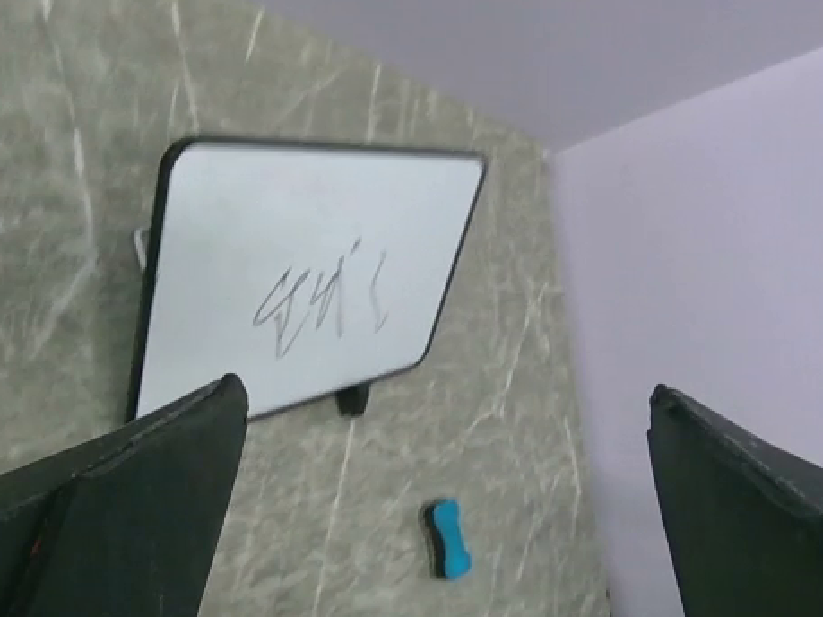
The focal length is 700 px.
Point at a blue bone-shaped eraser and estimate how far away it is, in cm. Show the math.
Pixel: (441, 515)
Endpoints: (440, 501), (454, 577)
Size in pixels = √((454 - 440)² + (577 - 501)²) = 77 px
Physical size ≈ 7.1 cm
Depth = focal length · physical size / size in pixels = 700 · 7.1 / 77 = 64.5 cm
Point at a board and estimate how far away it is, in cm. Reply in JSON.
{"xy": [302, 260], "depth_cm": 48.0}
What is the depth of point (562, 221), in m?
1.02
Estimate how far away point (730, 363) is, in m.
0.88
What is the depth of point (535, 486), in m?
0.83
